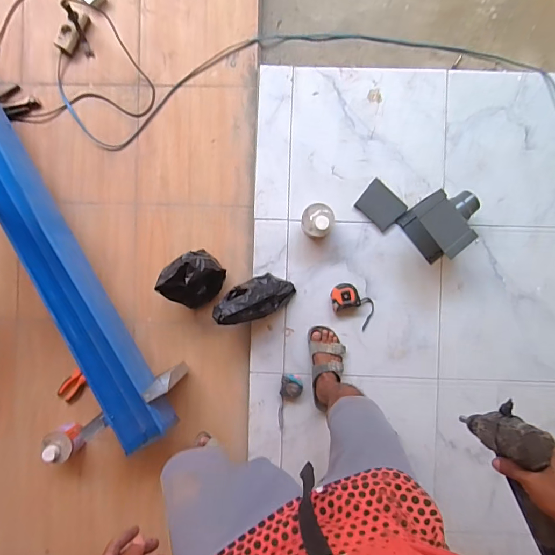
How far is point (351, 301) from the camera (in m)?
1.226
